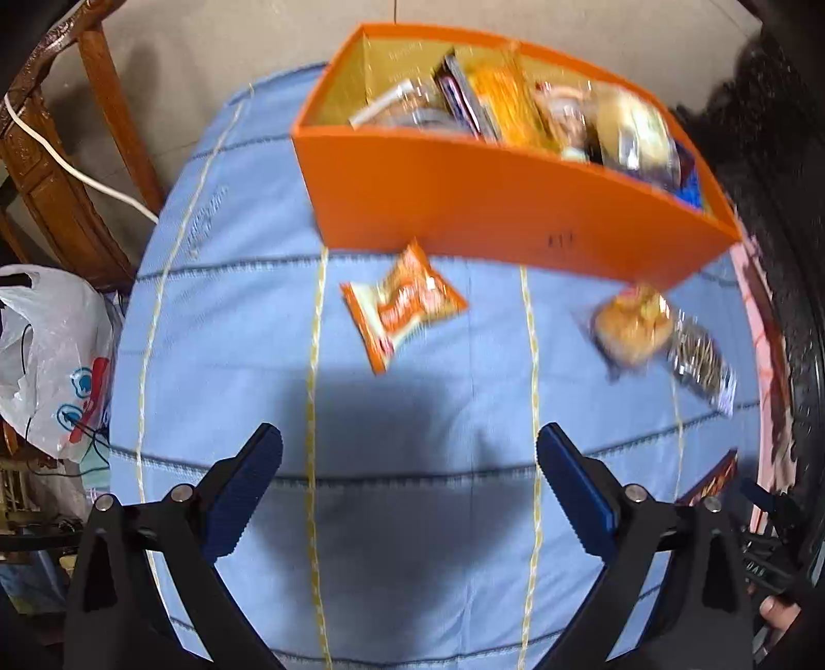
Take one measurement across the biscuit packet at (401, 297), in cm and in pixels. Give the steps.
Real span ≈ 6.8 cm
Endpoints: (359, 331), (436, 271)
Span in the image = √((436 - 359)² + (331 - 271)²) = 98 px
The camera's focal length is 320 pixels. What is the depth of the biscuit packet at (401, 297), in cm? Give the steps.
Depth = focal length × real span / span in the image = 320 × 6.8 / 98 = 22.2 cm
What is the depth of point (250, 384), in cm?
21.1
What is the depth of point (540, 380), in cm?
22.2
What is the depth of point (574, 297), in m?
0.243
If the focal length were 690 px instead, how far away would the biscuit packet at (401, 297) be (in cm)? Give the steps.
Depth = focal length × real span / span in the image = 690 × 6.8 / 98 = 47.9 cm
